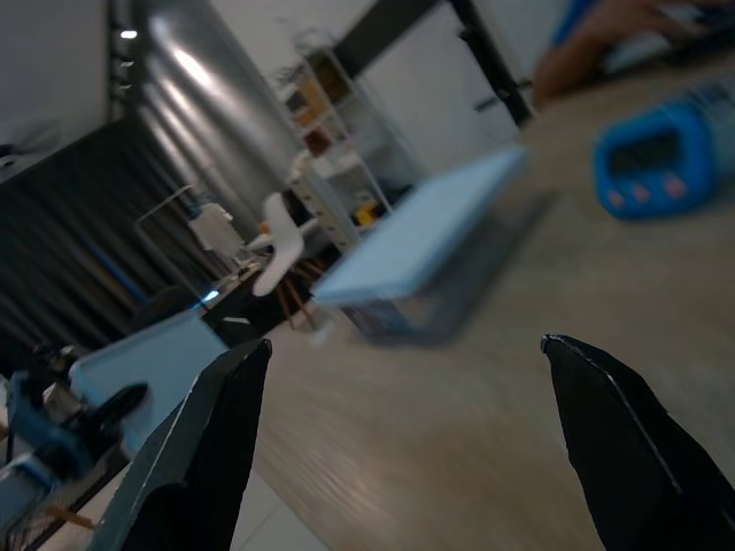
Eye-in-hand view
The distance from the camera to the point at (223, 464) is 8 centimeters.
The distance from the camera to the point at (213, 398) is 8 centimeters.
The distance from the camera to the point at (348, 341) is 47 centimeters.
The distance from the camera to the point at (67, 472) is 46 centimeters.
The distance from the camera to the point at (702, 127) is 27 centimeters.
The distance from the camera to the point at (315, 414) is 39 centimeters.
